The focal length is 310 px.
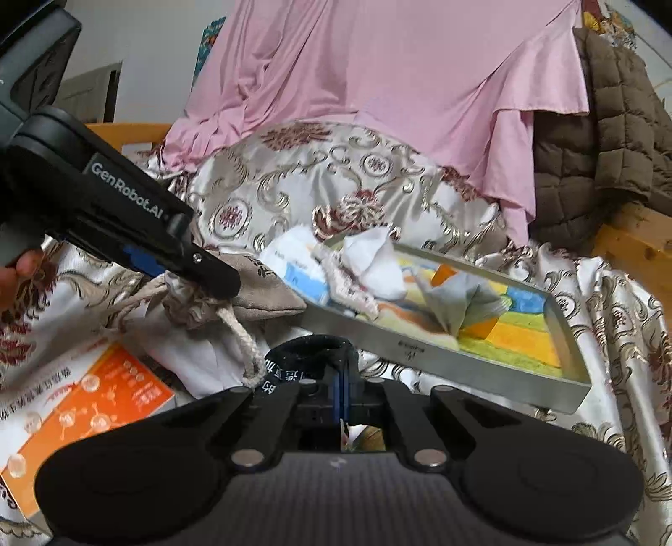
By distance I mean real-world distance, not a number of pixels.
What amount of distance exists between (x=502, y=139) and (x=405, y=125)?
339 mm

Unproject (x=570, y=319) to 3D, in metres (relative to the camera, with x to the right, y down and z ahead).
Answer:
(0.306, 0.036, 0.330)

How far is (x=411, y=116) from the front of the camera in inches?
32.62

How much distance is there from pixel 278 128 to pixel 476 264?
1.774 ft

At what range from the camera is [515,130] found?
0.563m

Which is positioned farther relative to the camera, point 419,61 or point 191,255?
point 419,61

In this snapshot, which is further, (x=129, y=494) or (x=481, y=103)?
(x=481, y=103)

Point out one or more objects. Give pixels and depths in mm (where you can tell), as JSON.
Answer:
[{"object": "metal tray", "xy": [420, 349], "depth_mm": 264}, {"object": "black sock", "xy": [311, 349]}]

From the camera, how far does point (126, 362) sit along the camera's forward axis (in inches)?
6.29

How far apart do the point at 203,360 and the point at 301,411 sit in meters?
0.114

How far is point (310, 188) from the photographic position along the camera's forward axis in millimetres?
516

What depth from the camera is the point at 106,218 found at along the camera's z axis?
0.293 ft

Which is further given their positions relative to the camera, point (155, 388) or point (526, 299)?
point (526, 299)

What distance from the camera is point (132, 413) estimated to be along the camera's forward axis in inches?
5.30

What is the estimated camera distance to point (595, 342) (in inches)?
10.84

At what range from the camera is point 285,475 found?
0.051 m

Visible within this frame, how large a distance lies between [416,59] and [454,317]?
35.88 inches

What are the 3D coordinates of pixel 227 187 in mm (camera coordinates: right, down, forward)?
(-195, -181, 492)
